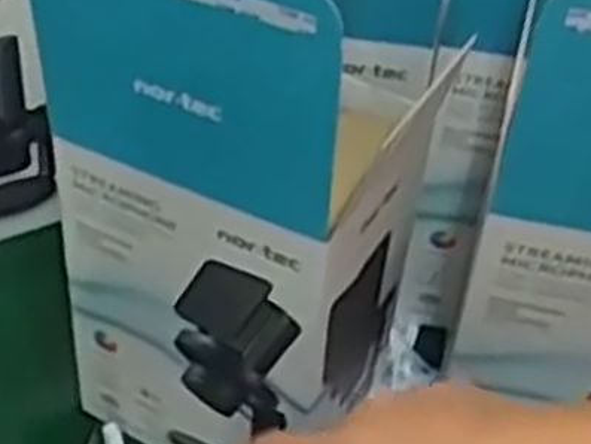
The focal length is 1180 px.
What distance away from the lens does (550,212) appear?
0.548 m

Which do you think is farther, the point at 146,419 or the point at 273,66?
the point at 146,419

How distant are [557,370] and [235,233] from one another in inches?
7.28

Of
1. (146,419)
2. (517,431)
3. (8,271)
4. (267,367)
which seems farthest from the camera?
(8,271)

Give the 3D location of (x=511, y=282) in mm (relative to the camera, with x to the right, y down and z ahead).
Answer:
(102, 28, 586)

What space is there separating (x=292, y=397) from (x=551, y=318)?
134mm

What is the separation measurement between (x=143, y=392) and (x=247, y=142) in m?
0.231

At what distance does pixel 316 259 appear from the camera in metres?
0.543

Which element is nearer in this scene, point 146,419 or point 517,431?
point 517,431

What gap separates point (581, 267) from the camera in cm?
56.9

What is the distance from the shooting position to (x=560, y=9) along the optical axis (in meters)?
0.463

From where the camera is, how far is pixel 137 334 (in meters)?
0.651

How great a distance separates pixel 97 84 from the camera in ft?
1.727

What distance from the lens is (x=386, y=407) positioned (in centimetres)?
45.1

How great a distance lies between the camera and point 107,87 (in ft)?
1.717

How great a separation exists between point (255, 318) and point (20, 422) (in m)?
0.478

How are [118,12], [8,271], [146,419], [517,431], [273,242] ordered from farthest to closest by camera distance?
1. [8,271]
2. [146,419]
3. [273,242]
4. [118,12]
5. [517,431]

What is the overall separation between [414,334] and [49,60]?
376 millimetres

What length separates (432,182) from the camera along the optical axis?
0.707 metres

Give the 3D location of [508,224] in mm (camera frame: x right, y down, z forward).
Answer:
(97, 0, 561)

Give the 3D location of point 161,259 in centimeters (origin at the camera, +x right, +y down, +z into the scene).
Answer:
(-6.7, 1.9, 59.6)

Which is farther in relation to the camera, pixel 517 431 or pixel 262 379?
pixel 262 379

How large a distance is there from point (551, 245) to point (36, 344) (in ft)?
1.817
